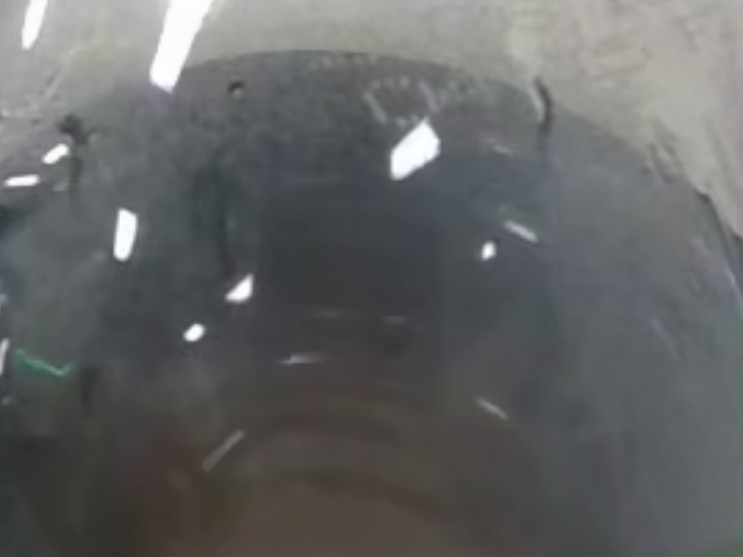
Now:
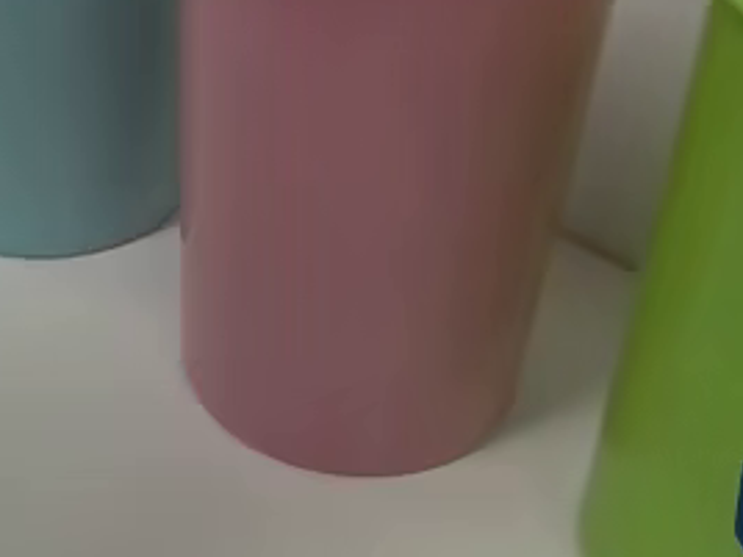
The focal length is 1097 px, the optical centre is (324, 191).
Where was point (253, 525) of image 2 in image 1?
out of view
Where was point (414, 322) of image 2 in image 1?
out of view
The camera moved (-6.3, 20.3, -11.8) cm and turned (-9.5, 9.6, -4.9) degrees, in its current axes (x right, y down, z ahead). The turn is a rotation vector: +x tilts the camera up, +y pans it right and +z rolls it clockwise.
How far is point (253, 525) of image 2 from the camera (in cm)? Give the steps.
Same point in image 1: out of view, so can't triangulate
Depth ≈ 40.0 cm
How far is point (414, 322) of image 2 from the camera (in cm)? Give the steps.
Same point in image 1: out of view, so can't triangulate
Depth ≈ 39.0 cm
